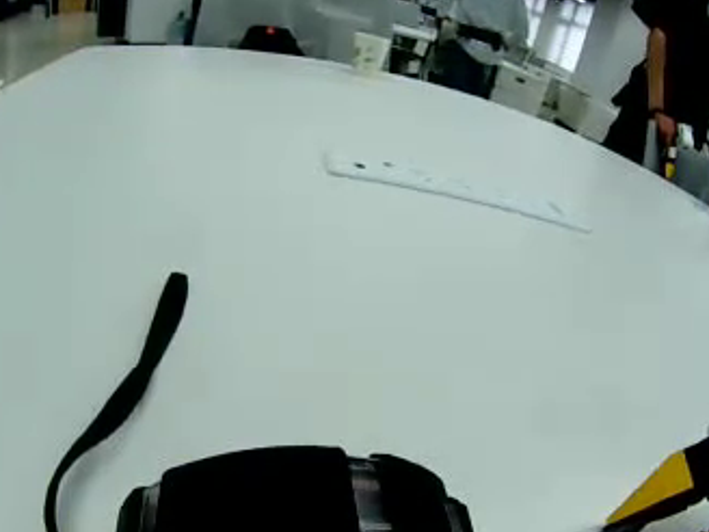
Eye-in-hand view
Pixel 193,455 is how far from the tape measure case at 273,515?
11.0 centimetres.
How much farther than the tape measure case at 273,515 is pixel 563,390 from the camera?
18.0 centimetres.
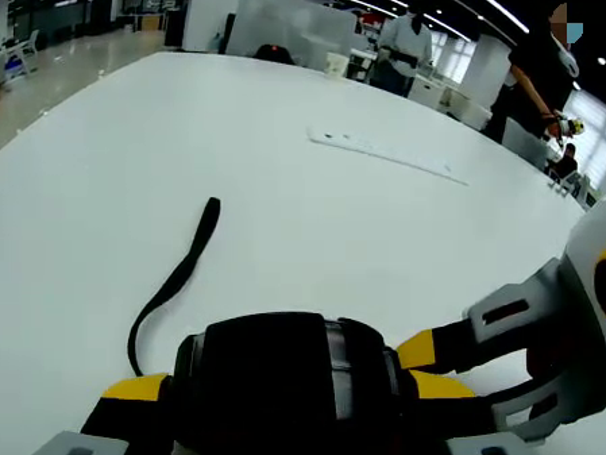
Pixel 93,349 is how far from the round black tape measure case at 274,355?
13.3 centimetres.
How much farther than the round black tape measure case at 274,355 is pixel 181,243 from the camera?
13.0 centimetres.
